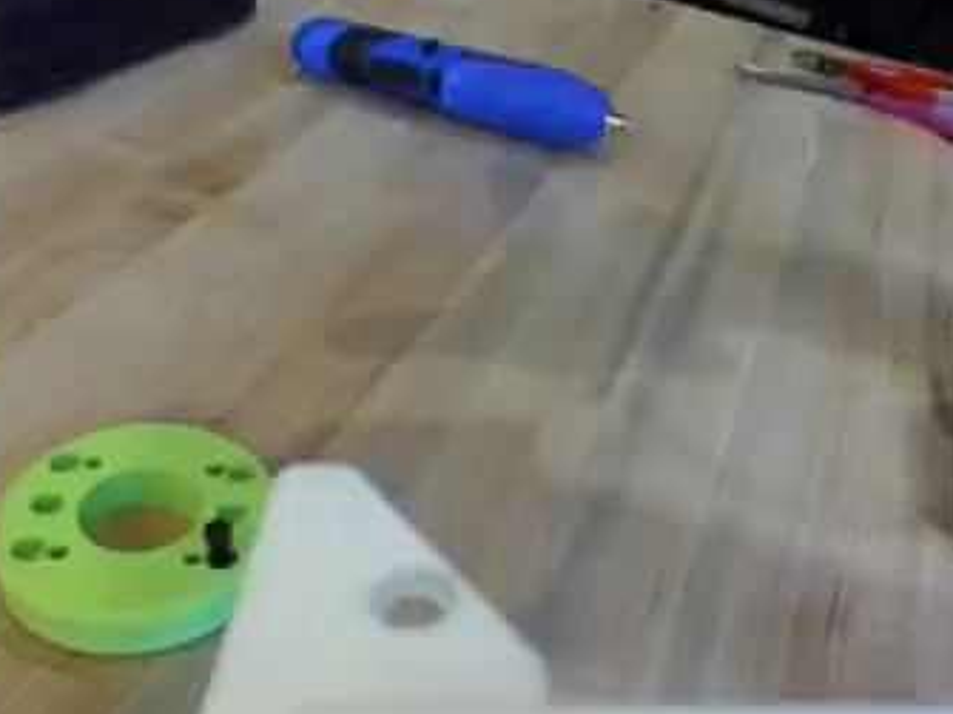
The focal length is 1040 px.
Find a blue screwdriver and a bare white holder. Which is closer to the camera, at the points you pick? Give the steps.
Blue screwdriver: pixel (453, 81), depth ≈ 63.3 cm
Bare white holder: pixel (354, 644), depth ≈ 10.4 cm
Depths: 10.4 < 63.3
Closer to the camera: bare white holder
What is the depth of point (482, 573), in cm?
36.7
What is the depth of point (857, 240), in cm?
62.0
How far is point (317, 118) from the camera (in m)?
0.632
